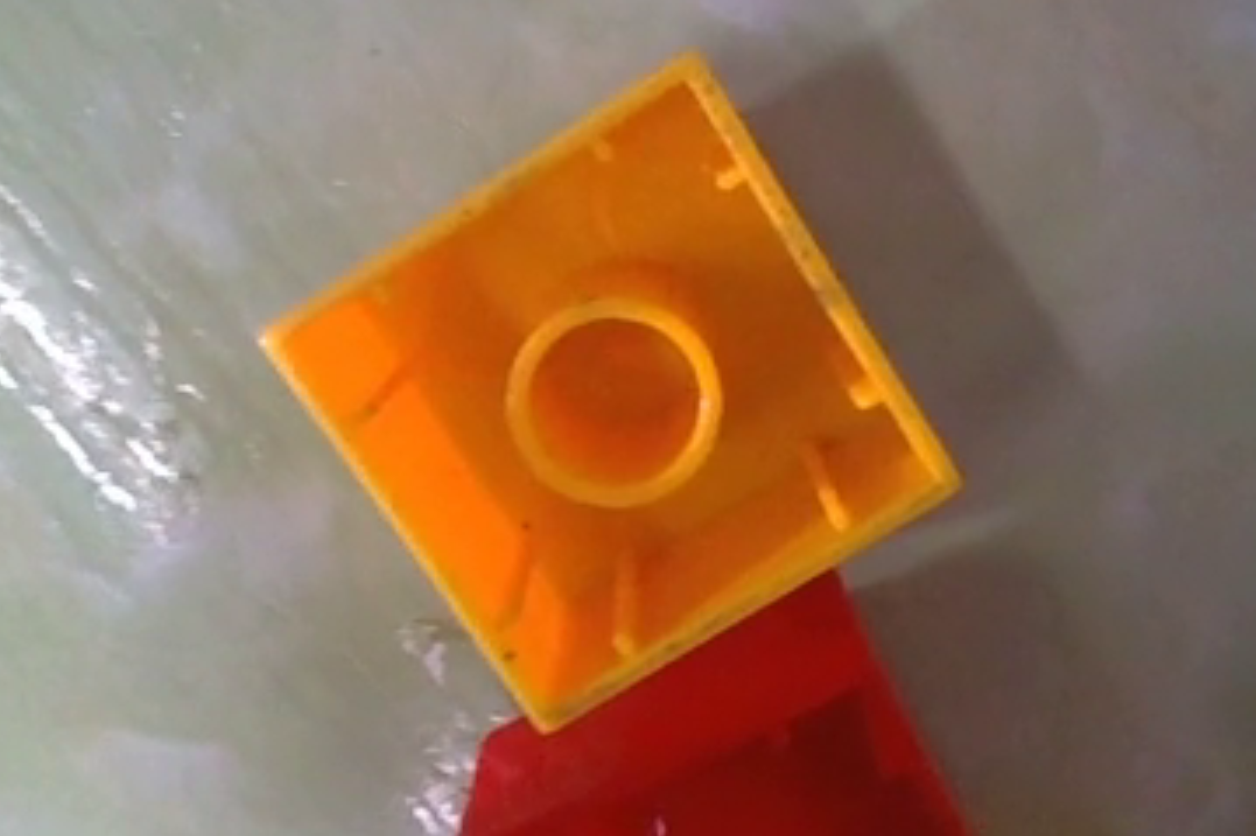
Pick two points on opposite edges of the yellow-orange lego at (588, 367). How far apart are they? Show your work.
Physical size: about 3.2 cm
Edge pixels: (479, 195), (745, 614)
Size in pixels = sqrt((745 - 479)^2 + (614 - 195)^2) = 496 px
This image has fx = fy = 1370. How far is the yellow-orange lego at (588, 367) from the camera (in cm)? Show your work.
Distance from the camera = focal length * physical size / size in pixels = 1370 * 3.2 / 496 = 8.8 cm
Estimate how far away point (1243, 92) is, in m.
0.10
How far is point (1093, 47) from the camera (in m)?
0.10
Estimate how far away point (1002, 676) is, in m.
0.11
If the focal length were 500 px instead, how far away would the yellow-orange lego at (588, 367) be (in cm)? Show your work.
Distance from the camera = focal length * physical size / size in pixels = 500 * 3.2 / 496 = 3.2 cm
